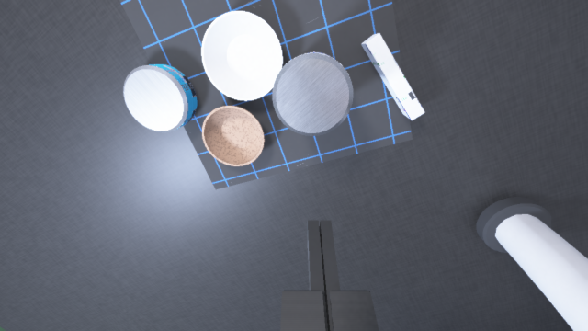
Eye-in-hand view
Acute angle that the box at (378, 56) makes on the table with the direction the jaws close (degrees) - 53 deg
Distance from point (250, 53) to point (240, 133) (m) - 0.11 meters
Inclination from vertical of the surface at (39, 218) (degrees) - 90 deg
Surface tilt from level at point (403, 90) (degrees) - 0 deg
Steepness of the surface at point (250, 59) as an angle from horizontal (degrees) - 0 deg
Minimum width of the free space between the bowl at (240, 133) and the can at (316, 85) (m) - 0.05 meters
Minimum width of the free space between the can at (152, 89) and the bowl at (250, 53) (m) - 0.04 meters
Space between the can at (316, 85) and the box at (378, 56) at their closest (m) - 0.03 meters
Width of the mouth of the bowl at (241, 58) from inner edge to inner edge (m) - 0.09 meters
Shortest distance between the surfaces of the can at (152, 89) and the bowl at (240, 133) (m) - 0.02 meters
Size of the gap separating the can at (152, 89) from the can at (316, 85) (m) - 0.12 meters
